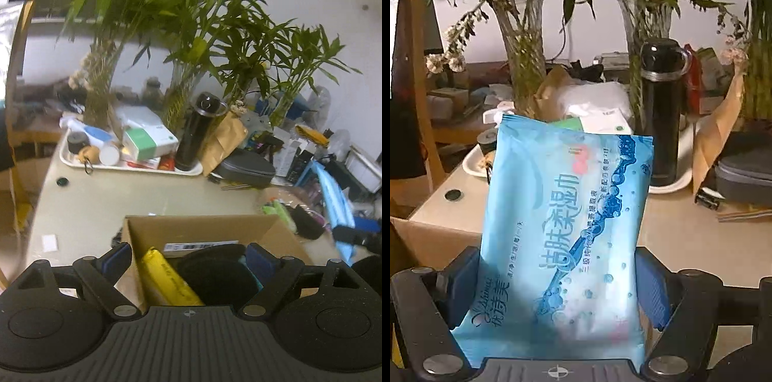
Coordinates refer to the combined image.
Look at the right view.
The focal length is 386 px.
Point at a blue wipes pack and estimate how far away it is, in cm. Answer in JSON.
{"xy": [563, 233], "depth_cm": 13.6}
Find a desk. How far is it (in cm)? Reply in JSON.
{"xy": [717, 233], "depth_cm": 52.3}
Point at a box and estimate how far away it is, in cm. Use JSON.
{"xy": [419, 243], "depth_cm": 35.6}
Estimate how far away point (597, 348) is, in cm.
11.6
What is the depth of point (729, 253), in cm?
48.6
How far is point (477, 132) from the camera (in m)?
1.108
